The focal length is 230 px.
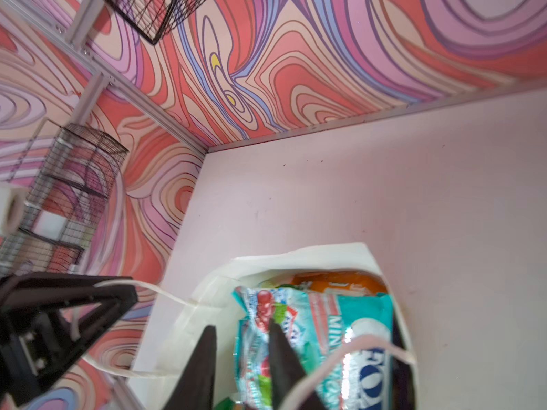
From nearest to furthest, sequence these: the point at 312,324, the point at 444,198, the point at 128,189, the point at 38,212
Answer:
the point at 312,324, the point at 444,198, the point at 38,212, the point at 128,189

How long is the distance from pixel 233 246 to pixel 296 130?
332mm

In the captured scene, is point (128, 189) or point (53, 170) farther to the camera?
point (128, 189)

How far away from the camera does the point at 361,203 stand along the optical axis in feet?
1.490

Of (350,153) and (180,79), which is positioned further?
(180,79)

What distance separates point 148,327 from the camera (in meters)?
0.634

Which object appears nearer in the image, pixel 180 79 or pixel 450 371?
pixel 450 371

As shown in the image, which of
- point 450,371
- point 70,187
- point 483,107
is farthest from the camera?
point 70,187

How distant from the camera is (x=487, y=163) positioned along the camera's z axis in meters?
0.385

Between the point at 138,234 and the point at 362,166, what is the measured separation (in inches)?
25.62

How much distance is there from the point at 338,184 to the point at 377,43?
231mm

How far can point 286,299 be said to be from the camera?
0.762 ft

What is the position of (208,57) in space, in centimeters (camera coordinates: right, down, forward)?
(-14.9, -31.3, 50.7)

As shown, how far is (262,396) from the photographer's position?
0.671 feet

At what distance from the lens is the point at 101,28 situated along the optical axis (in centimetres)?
48.6

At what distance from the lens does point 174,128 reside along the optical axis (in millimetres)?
752

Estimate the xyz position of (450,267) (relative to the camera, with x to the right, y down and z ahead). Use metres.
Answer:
(0.235, 0.079, 0.355)

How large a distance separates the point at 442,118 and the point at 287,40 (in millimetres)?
299

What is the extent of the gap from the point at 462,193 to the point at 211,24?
1.666 ft

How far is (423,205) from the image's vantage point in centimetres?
40.2

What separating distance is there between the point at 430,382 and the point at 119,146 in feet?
2.278

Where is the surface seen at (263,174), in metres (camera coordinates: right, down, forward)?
(-0.033, -0.077, 0.622)

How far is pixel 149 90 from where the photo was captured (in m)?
0.643
